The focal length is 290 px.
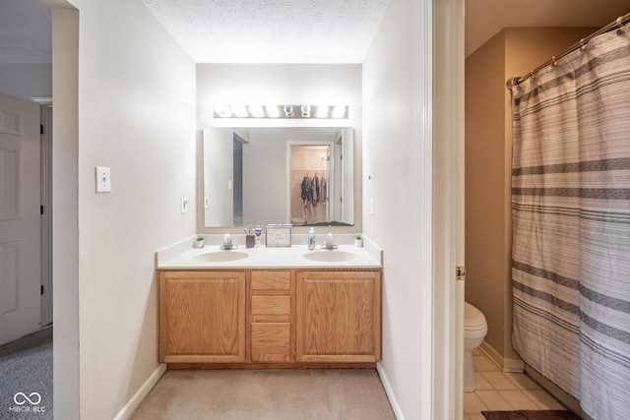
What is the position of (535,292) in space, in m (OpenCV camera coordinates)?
(1.37, 0.51, 1.82)

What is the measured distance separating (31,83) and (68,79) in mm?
2037

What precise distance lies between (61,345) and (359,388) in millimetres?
1594

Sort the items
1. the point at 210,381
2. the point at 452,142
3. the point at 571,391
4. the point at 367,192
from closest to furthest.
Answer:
the point at 452,142
the point at 571,391
the point at 210,381
the point at 367,192

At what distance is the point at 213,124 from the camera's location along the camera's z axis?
257 cm

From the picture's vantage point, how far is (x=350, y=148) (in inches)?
102

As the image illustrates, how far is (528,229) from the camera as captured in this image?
6.16 feet

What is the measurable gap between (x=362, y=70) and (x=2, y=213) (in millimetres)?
3092

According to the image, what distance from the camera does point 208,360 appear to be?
1.96 m

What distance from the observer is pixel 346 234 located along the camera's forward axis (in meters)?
2.59

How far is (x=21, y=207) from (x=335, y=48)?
2821mm

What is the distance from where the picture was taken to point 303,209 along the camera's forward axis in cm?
260

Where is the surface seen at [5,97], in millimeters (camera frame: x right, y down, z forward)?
(-2364, -857, 2238)

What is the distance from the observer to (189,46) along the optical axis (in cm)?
226

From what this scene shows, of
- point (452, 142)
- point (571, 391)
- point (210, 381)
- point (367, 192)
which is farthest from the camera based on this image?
point (367, 192)

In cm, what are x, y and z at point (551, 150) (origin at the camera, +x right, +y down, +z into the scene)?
(139, -35, 172)

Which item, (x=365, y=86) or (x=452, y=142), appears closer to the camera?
(x=452, y=142)

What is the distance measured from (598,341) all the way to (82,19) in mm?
2737

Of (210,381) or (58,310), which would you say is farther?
(210,381)

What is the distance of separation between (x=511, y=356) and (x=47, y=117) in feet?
13.6

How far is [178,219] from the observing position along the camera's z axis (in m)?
2.23

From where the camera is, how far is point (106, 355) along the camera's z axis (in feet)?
4.66
